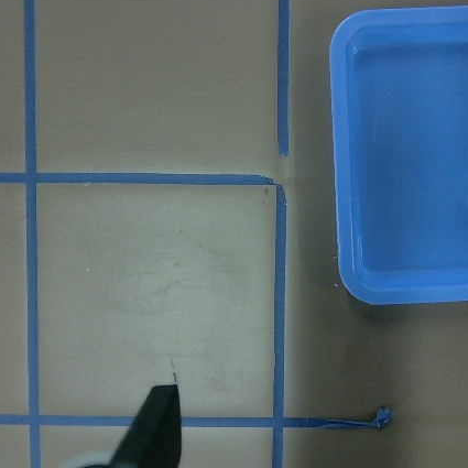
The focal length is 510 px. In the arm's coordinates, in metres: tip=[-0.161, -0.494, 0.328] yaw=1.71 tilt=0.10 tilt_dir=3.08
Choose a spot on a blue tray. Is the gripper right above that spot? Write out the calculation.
Blue tray: pixel (452, 96)
Spot straight below the gripper: (308, 260)
Gap right in the image ~ 0.141 m
Gap up in the image ~ 0.156 m
Image right, in the arm's axes = (cos(yaw), sin(yaw)) = (cos(1.71), sin(1.71)) = (-0.139, 0.990)
Image up, in the arm's axes = (-sin(yaw), cos(yaw)) = (-0.990, -0.139)
Move = gap right * image right + gap up * image up = 0.141 * (-0.139, 0.990) + 0.156 * (-0.990, -0.139) = (-0.174, 0.118) m
New position = tip + move = (-0.161, -0.494) + (-0.174, 0.118) = (-0.335, -0.376) m
Length of the move = sqrt((-0.174)**2 + 0.118**2) = 0.210 m
Lined up (within 0.02 m)? 0.210 >= 0.02, so no
